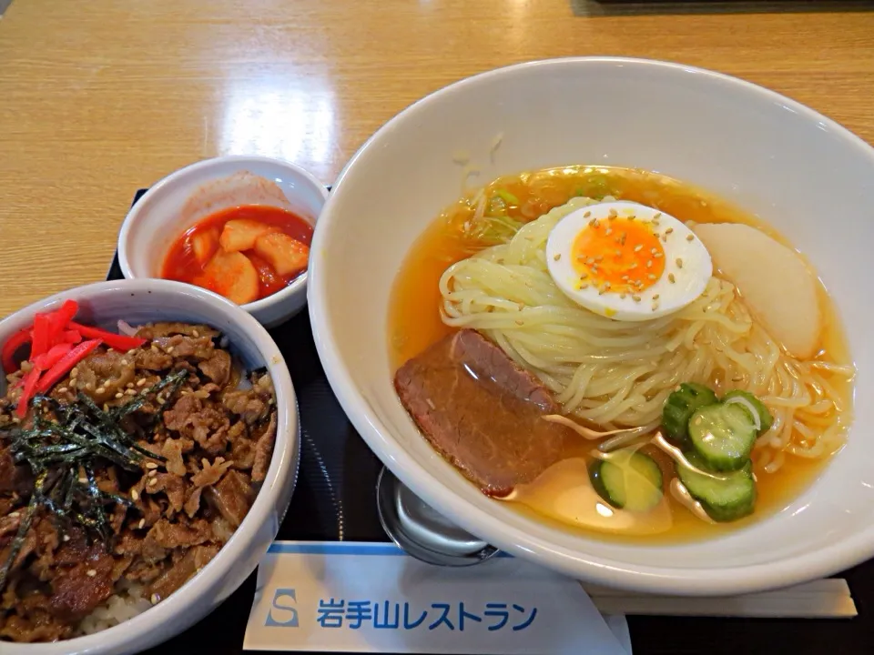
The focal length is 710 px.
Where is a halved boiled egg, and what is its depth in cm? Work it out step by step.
Position in the image: (626, 261)
Opposite edges: (546, 246), (710, 274)
Size in pixels = sqrt((710 - 546)^2 + (274 - 246)^2) = 166 px
Physical size: about 6.1 cm
Distance from the camera = focal length * physical size / size in pixels = 710 * 6.1 / 166 = 26.1 cm
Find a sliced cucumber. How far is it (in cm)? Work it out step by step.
Position in the image: (719, 489)
Opposite edges: (676, 468), (755, 506)
Size in pixels = sqrt((755 - 676)^2 + (506 - 468)^2) = 88 px
Physical size: about 2.9 cm
Distance from the camera = focal length * physical size / size in pixels = 710 * 2.9 / 88 = 23.4 cm
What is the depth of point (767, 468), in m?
0.25
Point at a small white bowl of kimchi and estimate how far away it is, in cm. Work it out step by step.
Position in the image: (228, 232)
Opposite edges: (121, 226), (310, 236)
Size in pixels = sqrt((310 - 121)^2 + (236 - 226)^2) = 189 px
Physical size: about 8.3 cm
Distance from the camera = focal length * physical size / size in pixels = 710 * 8.3 / 189 = 31.2 cm
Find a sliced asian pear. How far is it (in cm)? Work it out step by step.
Position in the image: (767, 283)
Opposite edges: (718, 223), (818, 341)
Size in pixels = sqrt((818 - 718)^2 + (341 - 223)^2) = 155 px
Physical size: about 6.0 cm
Distance from the camera = focal length * physical size / size in pixels = 710 * 6.0 / 155 = 27.5 cm
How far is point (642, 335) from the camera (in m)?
0.26
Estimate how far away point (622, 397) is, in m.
0.26
